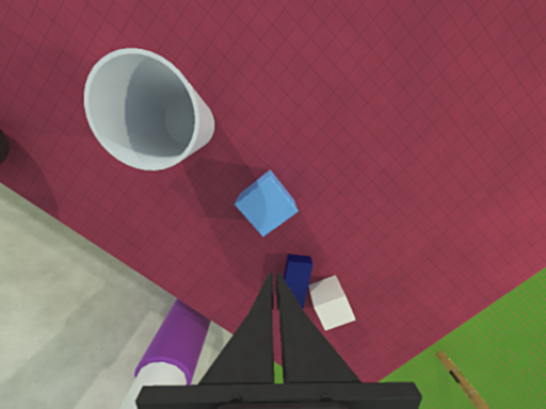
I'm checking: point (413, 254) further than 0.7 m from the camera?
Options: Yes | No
No
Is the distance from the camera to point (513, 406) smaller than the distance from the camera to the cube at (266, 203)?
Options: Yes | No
No
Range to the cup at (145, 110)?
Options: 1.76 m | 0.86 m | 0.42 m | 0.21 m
0.21 m
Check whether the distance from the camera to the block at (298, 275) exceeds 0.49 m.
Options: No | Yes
No
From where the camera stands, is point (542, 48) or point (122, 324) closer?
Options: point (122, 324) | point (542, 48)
point (542, 48)
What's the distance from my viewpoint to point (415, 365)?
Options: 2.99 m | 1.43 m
1.43 m
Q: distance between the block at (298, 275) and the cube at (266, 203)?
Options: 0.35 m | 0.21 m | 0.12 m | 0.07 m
0.12 m
